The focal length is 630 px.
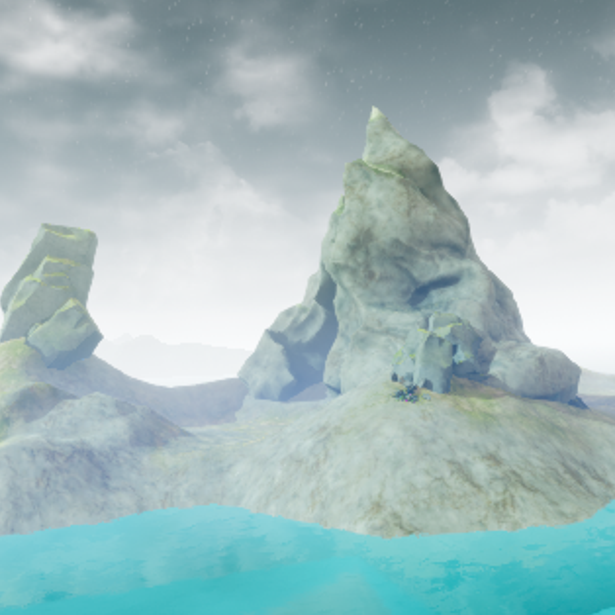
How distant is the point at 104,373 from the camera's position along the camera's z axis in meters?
68.2

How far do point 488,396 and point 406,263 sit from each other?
1575cm

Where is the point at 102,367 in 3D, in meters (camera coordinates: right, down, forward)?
(-22.73, 6.38, 68.95)

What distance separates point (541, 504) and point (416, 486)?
667cm

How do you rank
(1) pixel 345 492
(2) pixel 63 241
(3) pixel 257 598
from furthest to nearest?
(2) pixel 63 241, (1) pixel 345 492, (3) pixel 257 598

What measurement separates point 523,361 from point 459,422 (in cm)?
996

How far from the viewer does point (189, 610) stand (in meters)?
30.9

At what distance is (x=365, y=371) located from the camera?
49.0 metres

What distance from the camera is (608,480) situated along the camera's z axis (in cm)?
4055

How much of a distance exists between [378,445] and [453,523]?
6.48 meters

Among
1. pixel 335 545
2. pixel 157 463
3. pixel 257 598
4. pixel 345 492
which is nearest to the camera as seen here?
pixel 257 598

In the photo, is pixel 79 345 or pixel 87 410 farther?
pixel 79 345

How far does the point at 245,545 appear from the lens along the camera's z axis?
124ft

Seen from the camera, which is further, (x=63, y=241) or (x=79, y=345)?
(x=63, y=241)

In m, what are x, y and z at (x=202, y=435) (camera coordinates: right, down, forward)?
(-9.31, 11.06, 55.61)

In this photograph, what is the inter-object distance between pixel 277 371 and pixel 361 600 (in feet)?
131

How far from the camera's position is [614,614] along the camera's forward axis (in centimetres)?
2349

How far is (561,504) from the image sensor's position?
3568 centimetres

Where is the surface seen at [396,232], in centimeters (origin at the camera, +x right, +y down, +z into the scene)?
(782, -689, 5576)

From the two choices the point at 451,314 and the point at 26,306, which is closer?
the point at 451,314

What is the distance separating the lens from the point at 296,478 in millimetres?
39599

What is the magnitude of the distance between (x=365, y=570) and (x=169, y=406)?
41630 mm

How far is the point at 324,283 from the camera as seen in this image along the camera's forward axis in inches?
2698
